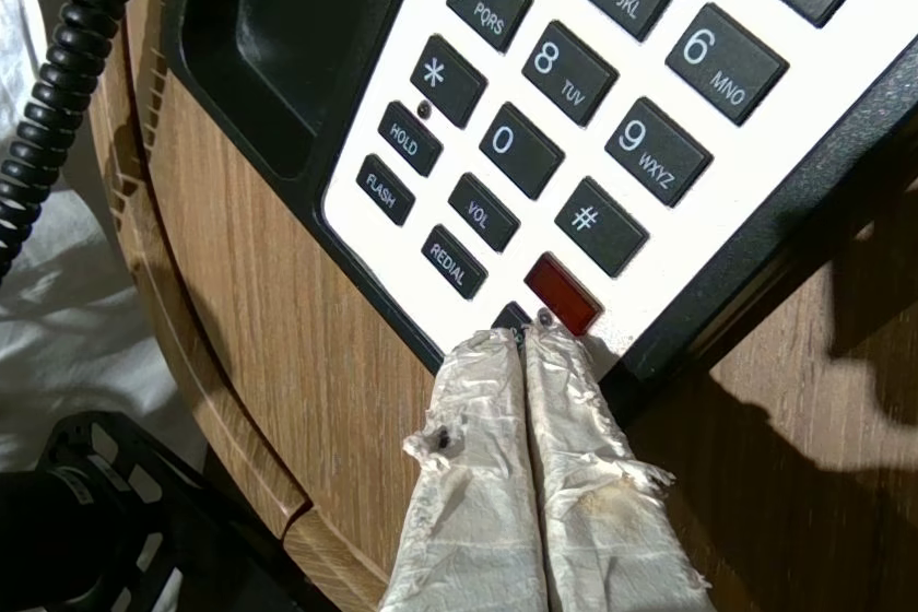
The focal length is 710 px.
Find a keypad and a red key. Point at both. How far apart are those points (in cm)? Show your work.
Keypad: at (565, 141), depth ≈ 11.9 cm
Red key: at (563, 292), depth ≈ 12.6 cm
Offset in the image plane ≈ 2.4 cm
Depth offset = 12.6 - 11.9 = 0.7 cm
Straight-line distance = sqrt(offset in the image plane^2 + depth offset^2) = sqrt(2.4^2 + 0.7^2) = 2.5 cm
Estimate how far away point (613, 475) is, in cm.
9.3
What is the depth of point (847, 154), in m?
0.093
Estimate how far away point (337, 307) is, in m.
0.208
